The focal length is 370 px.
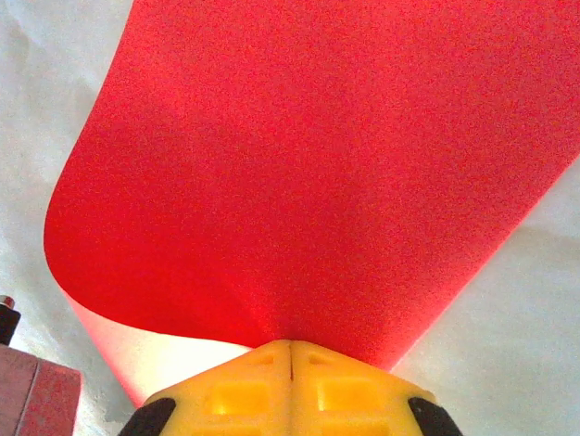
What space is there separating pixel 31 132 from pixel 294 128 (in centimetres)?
9.8

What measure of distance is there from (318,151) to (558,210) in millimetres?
45

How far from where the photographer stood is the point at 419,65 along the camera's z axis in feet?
0.220

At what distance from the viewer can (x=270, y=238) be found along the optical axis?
8.7cm

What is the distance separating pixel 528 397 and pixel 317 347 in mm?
43

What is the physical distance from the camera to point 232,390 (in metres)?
0.070

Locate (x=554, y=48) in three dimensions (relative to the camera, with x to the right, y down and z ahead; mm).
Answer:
(42, -27, 58)

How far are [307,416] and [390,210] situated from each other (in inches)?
1.63

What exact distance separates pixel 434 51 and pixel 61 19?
0.339ft

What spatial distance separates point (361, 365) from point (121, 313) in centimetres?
8.1

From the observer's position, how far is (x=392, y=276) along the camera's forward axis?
0.253 feet

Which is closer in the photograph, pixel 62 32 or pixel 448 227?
pixel 448 227

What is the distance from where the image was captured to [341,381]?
0.229ft

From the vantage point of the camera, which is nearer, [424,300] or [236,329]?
[424,300]

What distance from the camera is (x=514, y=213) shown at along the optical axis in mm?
65

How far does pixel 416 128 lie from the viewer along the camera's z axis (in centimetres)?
6.9

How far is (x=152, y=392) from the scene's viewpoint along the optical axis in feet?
0.398

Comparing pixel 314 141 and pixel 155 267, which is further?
pixel 155 267

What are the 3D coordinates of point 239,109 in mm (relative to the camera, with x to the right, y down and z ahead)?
(-11, -25, 83)

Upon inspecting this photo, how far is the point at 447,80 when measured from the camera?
6.6 centimetres

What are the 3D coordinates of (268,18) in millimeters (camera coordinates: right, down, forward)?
(-5, -42, 77)
